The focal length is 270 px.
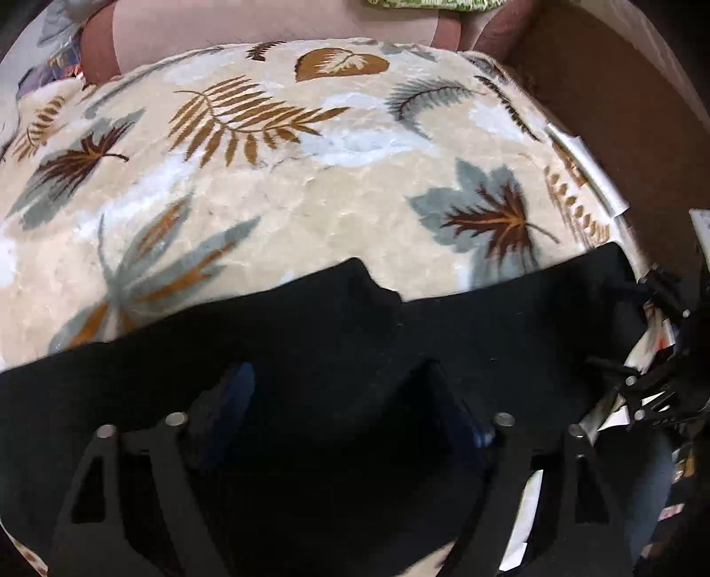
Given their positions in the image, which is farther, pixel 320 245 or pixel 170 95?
pixel 170 95

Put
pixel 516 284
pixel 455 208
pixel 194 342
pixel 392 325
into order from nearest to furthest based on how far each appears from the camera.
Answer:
pixel 194 342 < pixel 392 325 < pixel 516 284 < pixel 455 208

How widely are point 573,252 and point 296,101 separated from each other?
295 mm

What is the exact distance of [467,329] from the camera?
13.4 cm

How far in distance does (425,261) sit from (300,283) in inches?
2.94

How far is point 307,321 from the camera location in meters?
0.122

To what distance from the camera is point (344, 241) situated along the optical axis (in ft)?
0.492

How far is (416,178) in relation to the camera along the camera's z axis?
0.181 metres

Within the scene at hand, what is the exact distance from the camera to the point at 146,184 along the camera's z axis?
0.143 metres

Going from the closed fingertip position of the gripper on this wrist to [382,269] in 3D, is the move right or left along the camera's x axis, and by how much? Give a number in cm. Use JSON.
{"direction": "right", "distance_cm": 2.3}

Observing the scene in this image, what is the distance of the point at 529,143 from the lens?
10.03 inches

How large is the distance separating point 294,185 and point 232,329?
0.096 meters

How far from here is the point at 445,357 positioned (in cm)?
12.6

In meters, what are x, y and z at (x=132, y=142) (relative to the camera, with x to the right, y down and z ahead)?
(-0.178, -0.126, 0.157)

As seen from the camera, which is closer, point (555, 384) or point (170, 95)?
point (555, 384)

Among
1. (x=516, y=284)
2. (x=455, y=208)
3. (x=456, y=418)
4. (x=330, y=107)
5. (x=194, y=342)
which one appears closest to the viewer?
(x=456, y=418)

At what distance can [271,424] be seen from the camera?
104mm

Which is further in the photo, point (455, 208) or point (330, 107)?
point (330, 107)

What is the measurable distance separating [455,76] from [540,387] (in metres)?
0.436

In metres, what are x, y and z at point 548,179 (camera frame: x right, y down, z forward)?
(0.241, -0.128, 0.229)

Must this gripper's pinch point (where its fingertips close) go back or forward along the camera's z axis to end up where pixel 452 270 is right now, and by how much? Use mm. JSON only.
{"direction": "forward", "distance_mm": 26}

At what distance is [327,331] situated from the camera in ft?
0.397

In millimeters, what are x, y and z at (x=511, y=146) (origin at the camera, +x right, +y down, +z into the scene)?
(195, -164, 235)

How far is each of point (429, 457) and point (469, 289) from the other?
0.099 m

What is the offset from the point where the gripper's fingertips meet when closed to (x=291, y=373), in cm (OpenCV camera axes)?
(-2.1, 0.1, -1.8)

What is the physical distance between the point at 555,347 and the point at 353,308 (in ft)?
0.445

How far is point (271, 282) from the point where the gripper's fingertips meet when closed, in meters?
0.052
